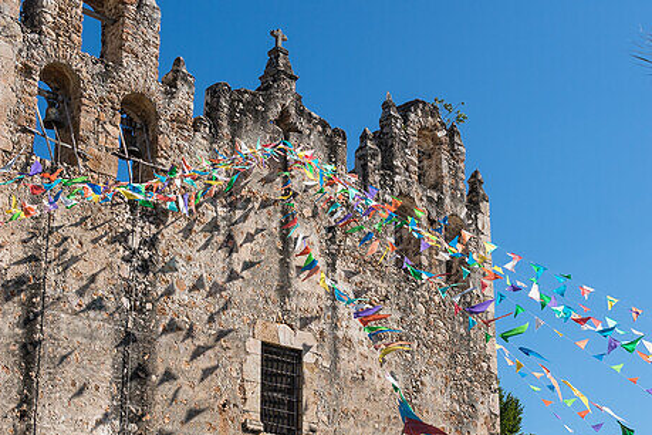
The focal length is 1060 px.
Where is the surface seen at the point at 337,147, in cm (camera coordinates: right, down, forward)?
(14, -84, 1301)

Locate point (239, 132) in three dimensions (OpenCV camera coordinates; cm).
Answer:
(-96, -93, 1208)

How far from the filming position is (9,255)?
382 inches

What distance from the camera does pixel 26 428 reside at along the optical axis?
9.29 m

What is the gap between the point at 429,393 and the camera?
12889mm

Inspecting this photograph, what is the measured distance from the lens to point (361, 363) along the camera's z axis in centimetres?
1217

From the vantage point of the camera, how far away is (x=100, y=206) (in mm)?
10480

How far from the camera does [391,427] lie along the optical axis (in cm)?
1209

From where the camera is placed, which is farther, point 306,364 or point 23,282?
point 306,364

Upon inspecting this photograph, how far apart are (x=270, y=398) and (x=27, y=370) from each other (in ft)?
9.00

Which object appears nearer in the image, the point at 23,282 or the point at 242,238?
the point at 23,282

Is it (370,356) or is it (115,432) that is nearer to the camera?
(115,432)

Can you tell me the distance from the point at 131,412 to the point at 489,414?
17.7ft

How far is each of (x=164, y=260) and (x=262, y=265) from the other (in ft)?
4.14

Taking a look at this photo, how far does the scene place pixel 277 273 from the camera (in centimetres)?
1168

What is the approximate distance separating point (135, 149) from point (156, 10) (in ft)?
5.29

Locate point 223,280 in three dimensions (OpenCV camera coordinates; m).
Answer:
(-1.06, 0.67, 11.16)

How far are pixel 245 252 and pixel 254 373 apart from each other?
1.32 metres

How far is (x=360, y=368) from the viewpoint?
1211cm

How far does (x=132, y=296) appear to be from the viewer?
409 inches

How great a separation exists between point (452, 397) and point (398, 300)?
4.66 feet
